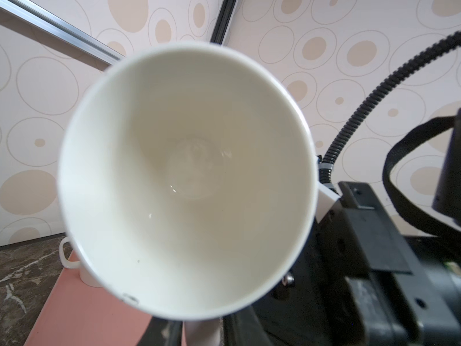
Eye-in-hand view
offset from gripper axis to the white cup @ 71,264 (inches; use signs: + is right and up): (-10.4, -9.6)
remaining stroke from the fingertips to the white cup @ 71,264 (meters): 0.215
